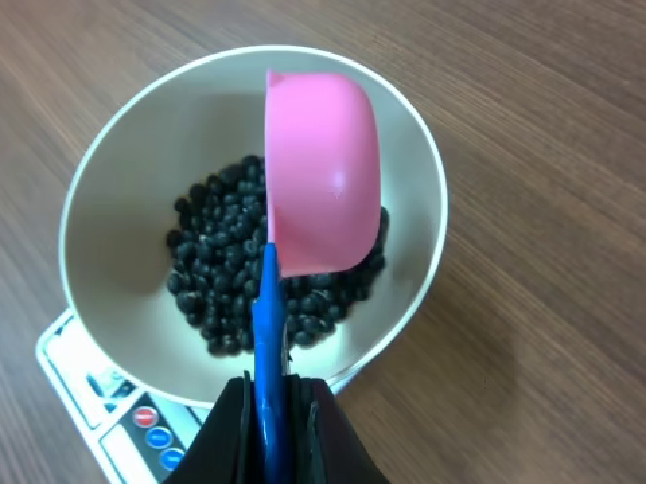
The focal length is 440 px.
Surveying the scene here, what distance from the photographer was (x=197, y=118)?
9.15 inches

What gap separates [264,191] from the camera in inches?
9.39

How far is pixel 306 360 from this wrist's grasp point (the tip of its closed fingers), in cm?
11.9

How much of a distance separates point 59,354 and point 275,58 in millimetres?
216

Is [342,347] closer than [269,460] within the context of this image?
No

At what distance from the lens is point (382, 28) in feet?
1.114

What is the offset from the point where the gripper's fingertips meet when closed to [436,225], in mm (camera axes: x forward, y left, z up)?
(77, -52, 41)

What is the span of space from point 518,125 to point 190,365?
0.250 metres

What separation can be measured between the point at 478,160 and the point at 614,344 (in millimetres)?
128

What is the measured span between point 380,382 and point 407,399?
0.017 meters

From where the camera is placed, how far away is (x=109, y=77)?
1.176 ft

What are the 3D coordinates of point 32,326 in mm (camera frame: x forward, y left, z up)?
(282, 200, -58)

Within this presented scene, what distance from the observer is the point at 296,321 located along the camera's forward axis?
0.218 m

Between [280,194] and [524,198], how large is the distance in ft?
0.663

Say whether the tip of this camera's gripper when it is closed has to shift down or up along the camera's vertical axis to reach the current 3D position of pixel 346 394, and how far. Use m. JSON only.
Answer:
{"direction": "down", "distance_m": 0.051}

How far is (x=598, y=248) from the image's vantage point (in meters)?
0.261

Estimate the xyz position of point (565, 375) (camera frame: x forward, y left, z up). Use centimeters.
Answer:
(23.9, -12.6, -7.0)

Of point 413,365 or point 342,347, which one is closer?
point 342,347

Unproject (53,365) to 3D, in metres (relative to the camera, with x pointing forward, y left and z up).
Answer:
(0.253, 0.167, -0.076)

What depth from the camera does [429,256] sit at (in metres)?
0.170

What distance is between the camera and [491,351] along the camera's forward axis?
9.71 inches

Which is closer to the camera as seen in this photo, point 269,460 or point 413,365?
point 269,460

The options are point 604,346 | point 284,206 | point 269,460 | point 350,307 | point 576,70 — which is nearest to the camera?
point 269,460

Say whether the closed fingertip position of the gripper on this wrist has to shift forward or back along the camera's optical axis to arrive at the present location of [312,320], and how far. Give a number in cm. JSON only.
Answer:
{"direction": "forward", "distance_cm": 12.2}

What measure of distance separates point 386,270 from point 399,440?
0.092 m

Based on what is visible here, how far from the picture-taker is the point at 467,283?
0.859ft

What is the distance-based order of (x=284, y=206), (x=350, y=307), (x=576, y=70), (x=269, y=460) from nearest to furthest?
(x=269, y=460) < (x=284, y=206) < (x=350, y=307) < (x=576, y=70)
